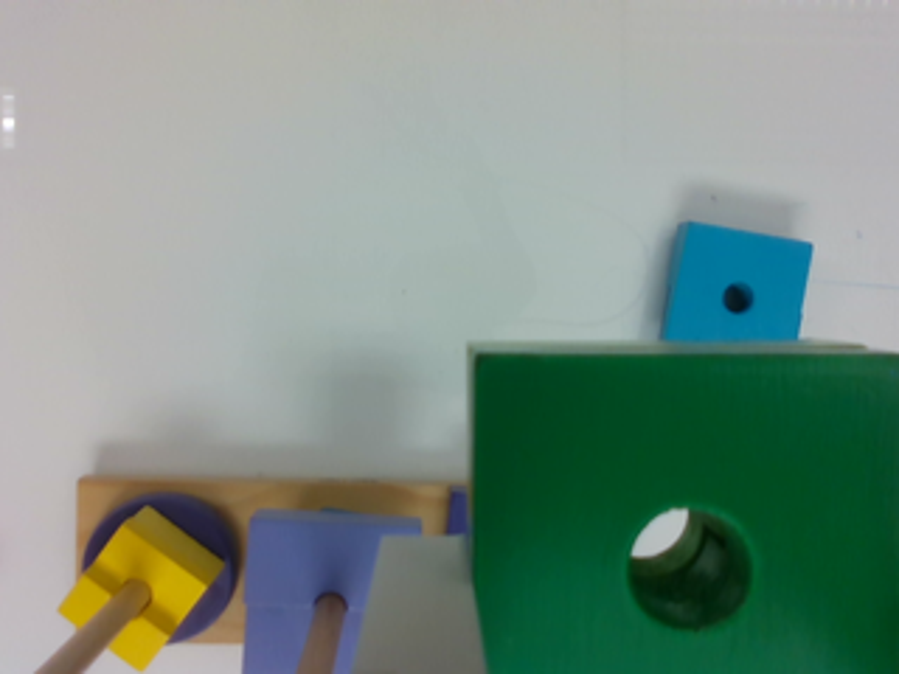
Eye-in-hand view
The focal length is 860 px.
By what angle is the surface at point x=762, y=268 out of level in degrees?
0°.
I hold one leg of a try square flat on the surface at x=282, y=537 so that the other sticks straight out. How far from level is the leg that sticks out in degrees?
84°.
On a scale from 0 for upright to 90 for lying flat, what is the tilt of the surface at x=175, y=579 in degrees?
87°.
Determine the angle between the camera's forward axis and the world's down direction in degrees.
2°.
